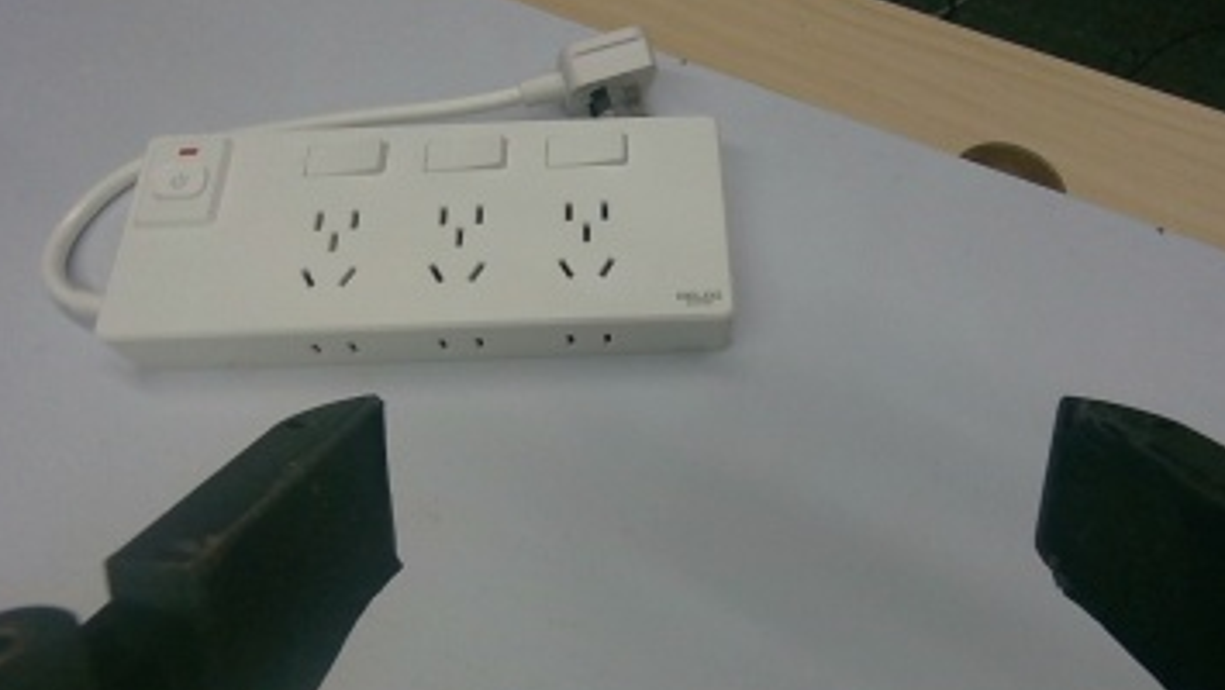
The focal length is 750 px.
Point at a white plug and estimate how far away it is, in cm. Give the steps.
Location: (605, 63)
Opposite edges: (560, 72), (653, 72)
Size in pixels = 653 - 560 = 93 px
True size: about 3.5 cm
Distance from the camera = focal length * true size / size in pixels = 750 * 3.5 / 93 = 28.2 cm
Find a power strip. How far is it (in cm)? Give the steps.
Location: (464, 239)
Opposite edges: (119, 253), (726, 231)
Size in pixels = sqrt((726 - 119)^2 + (253 - 231)^2) = 607 px
True size: about 20.8 cm
Distance from the camera = focal length * true size / size in pixels = 750 * 20.8 / 607 = 25.7 cm
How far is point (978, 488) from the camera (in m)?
0.242
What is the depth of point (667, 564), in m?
0.234
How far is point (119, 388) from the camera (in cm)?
26.1
